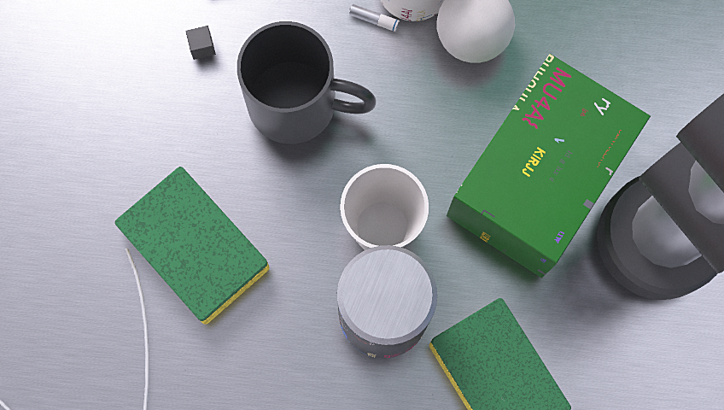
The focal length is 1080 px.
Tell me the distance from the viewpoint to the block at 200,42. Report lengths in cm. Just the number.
93.0
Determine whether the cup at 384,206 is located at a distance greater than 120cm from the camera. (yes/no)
No.
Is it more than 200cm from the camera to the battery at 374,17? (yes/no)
No.
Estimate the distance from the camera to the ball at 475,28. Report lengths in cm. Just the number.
89.0
